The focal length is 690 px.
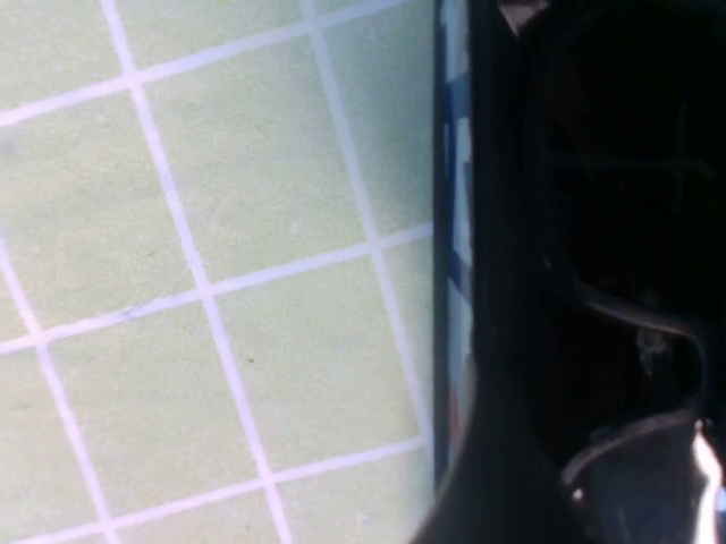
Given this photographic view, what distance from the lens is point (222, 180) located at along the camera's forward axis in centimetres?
14.9

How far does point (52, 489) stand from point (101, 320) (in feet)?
0.144

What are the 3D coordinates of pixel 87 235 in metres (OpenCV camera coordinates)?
(-0.060, -0.011, 0.152)

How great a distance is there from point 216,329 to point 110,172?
0.041 metres

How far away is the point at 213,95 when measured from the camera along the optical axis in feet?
0.478

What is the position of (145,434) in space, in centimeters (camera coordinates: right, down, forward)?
(-5.0, 3.5, 16.1)

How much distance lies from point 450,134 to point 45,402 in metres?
0.110

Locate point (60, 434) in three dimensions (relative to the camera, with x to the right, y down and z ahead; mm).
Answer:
(-70, 34, 161)

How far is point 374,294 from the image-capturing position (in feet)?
0.504

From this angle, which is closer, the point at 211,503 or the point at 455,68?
the point at 455,68

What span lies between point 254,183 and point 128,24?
0.041 m

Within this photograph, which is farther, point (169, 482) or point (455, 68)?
point (169, 482)

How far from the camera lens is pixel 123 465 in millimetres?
163

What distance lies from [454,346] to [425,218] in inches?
1.17

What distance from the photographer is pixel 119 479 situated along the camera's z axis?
16.3 cm

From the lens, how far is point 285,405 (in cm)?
15.9

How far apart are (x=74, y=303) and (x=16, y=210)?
23 millimetres

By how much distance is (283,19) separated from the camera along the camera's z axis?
0.143m

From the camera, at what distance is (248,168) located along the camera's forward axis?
0.487ft

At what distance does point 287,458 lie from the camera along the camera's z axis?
16.2 centimetres
